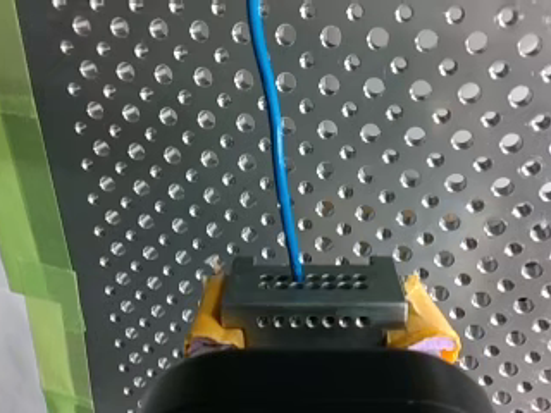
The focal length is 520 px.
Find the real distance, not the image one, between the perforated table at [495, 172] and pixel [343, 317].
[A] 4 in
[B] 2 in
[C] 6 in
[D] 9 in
[C]
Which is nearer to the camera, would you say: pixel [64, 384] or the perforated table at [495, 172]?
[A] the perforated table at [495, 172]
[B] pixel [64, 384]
[A]
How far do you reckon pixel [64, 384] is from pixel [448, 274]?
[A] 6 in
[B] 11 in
[B]
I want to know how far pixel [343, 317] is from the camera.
4 in.
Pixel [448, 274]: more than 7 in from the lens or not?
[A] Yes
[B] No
[A]
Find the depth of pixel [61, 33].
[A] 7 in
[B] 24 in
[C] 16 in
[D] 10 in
[D]
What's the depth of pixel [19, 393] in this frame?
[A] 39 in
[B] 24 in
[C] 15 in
[C]
